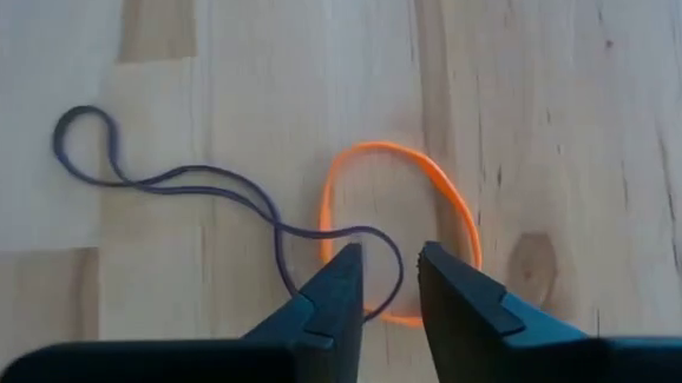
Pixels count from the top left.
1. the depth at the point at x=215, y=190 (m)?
0.139 m
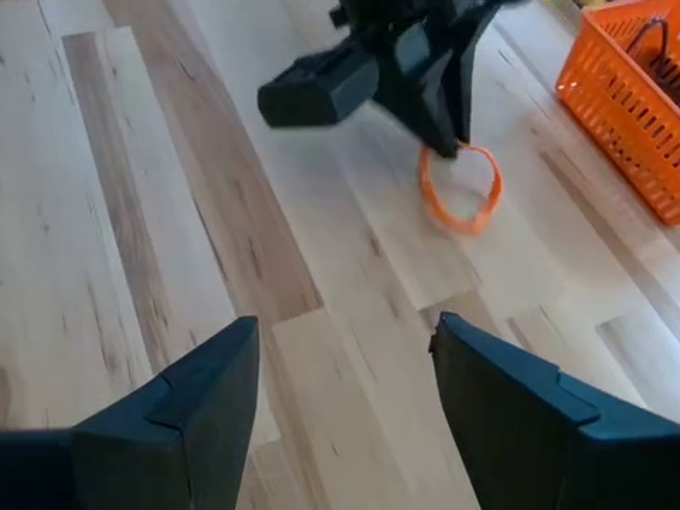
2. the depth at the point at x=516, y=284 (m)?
0.262 m
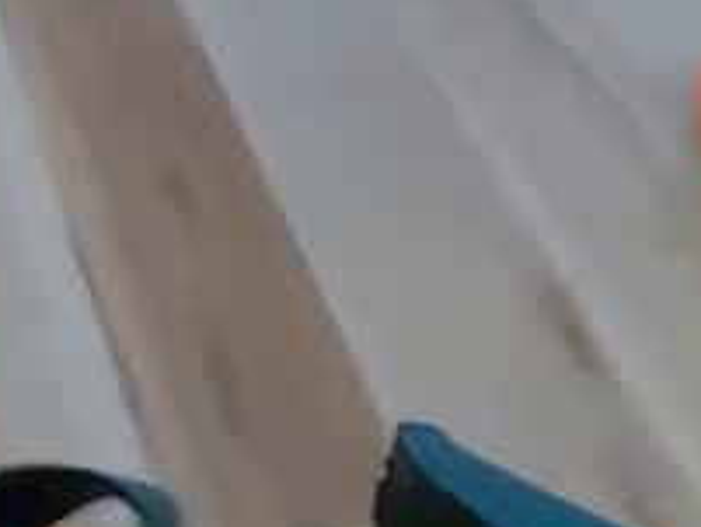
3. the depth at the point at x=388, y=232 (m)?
0.237 m
